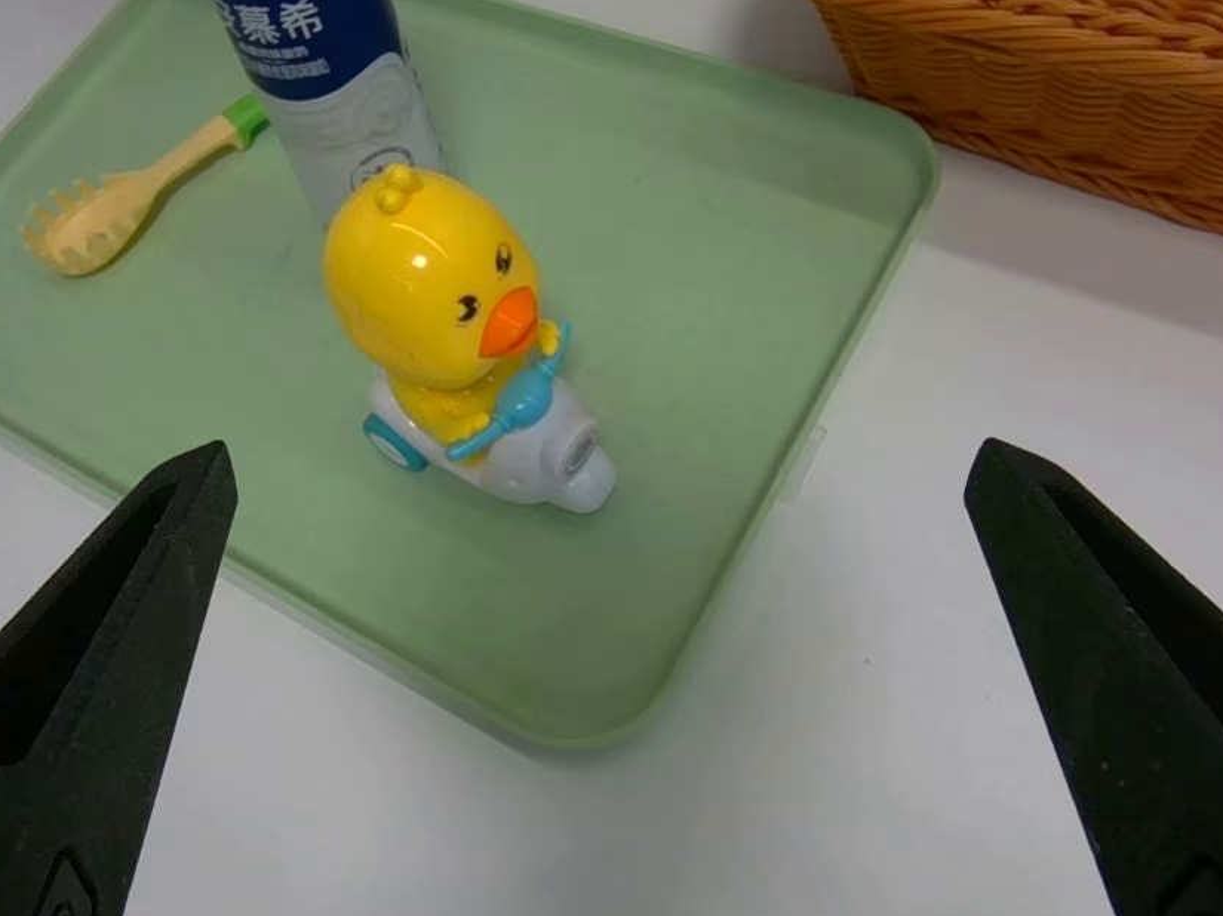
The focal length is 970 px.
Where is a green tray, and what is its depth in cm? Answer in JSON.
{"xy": [715, 190], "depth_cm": 36.7}
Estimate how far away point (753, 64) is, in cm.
39.2
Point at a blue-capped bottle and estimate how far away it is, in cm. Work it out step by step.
Pixel: (312, 30)
Edge pixels: (262, 100), (399, 36)
Apparent size = sqrt((399 - 262)^2 + (100 - 36)^2) = 151 px
True size: about 4.4 cm
Depth = focal length * true size / apparent size = 970 * 4.4 / 151 = 28.3 cm
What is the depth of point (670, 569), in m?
0.309
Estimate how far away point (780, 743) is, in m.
0.284
